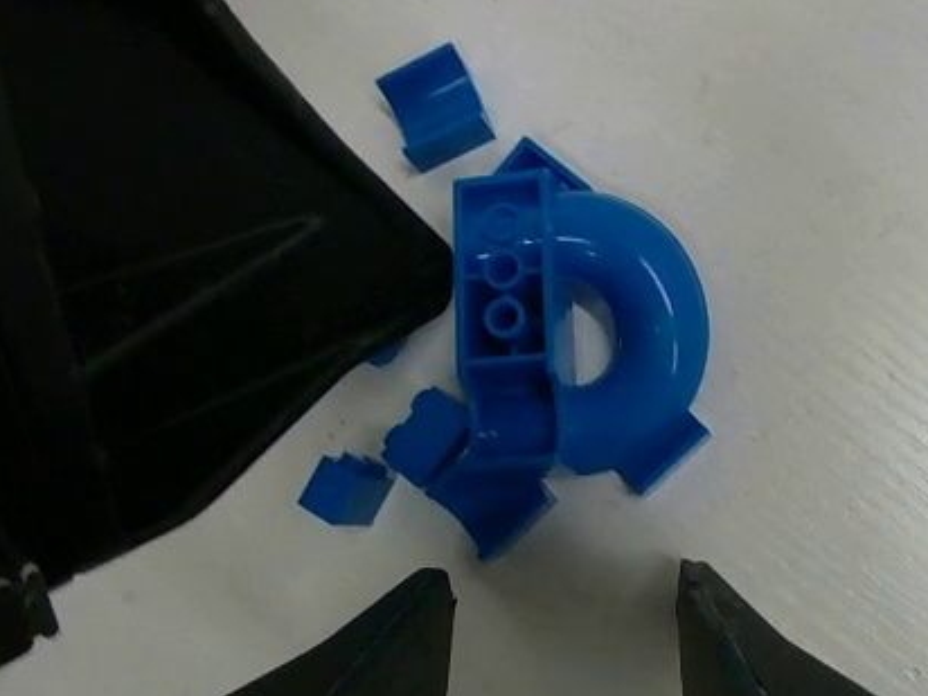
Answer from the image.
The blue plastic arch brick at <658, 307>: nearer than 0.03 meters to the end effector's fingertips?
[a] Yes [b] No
b
